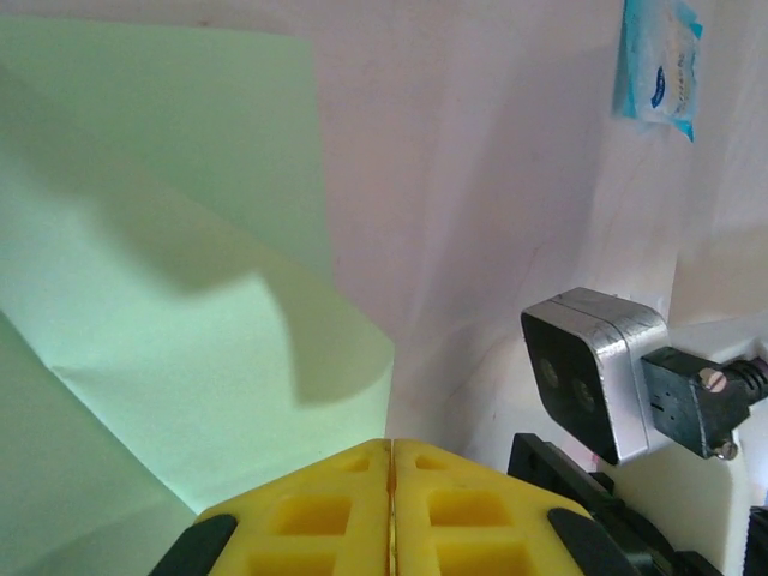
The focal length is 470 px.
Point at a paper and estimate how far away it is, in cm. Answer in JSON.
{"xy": [214, 354], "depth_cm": 9.6}
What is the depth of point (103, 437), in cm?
8.2
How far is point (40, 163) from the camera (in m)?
0.069
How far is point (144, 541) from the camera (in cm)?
9.1
